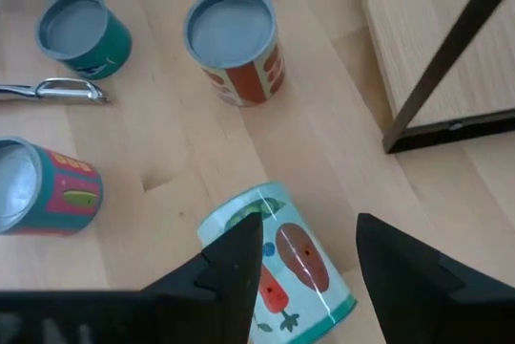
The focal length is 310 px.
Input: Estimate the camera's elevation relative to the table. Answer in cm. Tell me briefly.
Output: The camera is 22.8 centimeters above the table.
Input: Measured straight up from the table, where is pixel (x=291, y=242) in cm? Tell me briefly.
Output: Relative to the table, the height of pixel (x=291, y=242) is 5.6 centimeters.
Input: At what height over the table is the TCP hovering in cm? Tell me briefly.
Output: The tool tip's height over the table is 11.7 centimeters.
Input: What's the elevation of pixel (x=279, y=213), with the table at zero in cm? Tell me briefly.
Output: Relative to the table, the height of pixel (x=279, y=213) is 5.5 centimeters.
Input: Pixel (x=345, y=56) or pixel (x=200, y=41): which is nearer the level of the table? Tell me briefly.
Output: The one that's lower is pixel (x=345, y=56).
